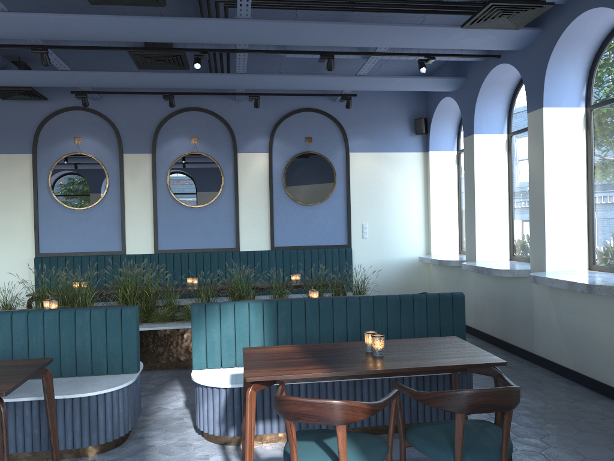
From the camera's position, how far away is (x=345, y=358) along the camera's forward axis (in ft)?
10.2

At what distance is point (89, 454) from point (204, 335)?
1.09m

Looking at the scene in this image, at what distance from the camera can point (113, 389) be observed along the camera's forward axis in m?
3.64

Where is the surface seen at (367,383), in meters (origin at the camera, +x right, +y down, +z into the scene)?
(0.44, 1.10, 3.81)

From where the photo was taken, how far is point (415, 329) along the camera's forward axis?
428 cm

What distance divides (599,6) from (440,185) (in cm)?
425

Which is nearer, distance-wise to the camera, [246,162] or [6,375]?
[6,375]

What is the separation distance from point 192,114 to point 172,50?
2475 millimetres

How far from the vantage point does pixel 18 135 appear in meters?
7.87

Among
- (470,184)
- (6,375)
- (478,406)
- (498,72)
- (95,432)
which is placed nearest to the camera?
(478,406)

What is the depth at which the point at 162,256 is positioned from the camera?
8087 millimetres

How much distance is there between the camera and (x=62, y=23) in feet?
15.9

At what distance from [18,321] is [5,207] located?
4726 mm

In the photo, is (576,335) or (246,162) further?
(246,162)

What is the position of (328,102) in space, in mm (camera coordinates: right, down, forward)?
(340, -2036, 8495)

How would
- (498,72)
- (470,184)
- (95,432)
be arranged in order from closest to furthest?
(95,432) → (498,72) → (470,184)

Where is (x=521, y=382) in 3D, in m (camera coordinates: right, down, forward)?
(2.03, 1.44, 5.03)

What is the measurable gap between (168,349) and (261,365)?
3086 mm

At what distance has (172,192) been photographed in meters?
8.16

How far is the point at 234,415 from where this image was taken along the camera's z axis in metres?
3.70

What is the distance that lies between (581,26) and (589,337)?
2.90 metres

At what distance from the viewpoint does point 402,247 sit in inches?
342

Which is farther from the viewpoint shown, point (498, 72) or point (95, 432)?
point (498, 72)
